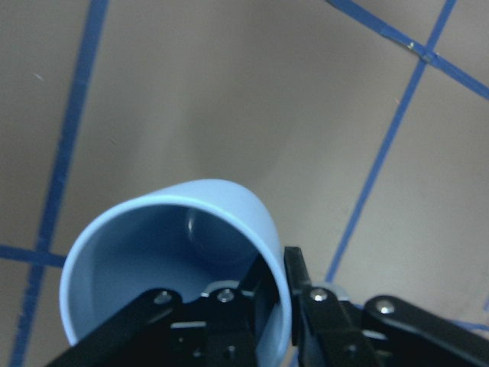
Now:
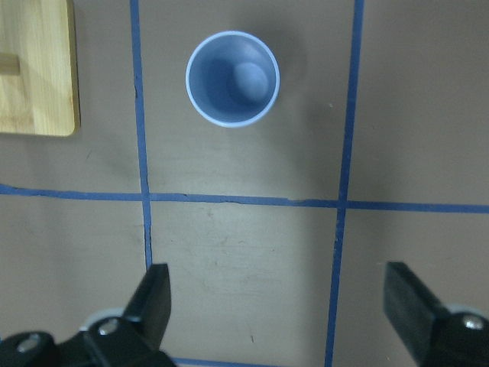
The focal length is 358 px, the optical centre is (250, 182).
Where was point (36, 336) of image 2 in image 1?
on the gripper
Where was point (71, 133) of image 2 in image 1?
out of view
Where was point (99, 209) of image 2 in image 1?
out of view
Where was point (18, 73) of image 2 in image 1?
out of view
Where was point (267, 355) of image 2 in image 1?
out of view
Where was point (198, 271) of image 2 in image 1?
out of view
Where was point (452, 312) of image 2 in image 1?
on the gripper
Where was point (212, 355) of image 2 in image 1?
out of view
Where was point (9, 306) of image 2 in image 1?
out of view
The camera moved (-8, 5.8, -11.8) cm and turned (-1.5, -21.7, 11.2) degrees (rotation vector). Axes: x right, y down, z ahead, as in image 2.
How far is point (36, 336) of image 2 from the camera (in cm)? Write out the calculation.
In image 1: it moves with the camera, so can't triangulate
Depth ≈ 9.4 cm
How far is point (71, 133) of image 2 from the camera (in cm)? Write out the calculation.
In image 1: out of view, so can't triangulate
Depth ≈ 42.1 cm
